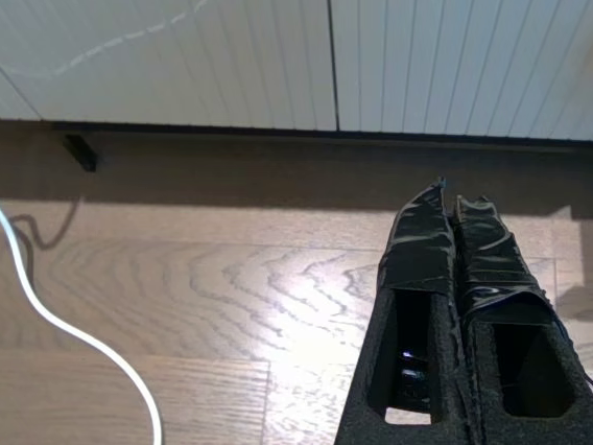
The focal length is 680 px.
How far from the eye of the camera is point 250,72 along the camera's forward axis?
61.7 centimetres

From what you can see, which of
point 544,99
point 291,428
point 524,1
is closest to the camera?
point 524,1

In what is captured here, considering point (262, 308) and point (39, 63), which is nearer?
point (39, 63)

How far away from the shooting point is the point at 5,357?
0.763 meters

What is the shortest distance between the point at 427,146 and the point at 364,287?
0.193 m

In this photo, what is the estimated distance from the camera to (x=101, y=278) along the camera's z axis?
0.789 meters

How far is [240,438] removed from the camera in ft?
2.317

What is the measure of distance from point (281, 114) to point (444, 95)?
16.1 cm

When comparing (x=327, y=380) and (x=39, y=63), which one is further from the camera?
(x=327, y=380)

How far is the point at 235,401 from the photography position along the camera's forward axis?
721 millimetres

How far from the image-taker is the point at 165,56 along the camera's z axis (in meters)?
0.605

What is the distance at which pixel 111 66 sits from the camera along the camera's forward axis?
62.6cm

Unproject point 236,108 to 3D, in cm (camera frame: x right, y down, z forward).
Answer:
(-5.5, -11.0, 67.1)

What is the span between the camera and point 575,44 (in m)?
0.532

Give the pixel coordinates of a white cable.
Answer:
[15, 248]

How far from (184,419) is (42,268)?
0.785 ft

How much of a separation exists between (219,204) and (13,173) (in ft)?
0.816

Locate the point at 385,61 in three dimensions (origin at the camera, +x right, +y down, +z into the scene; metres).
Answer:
(0.079, -0.138, 0.581)
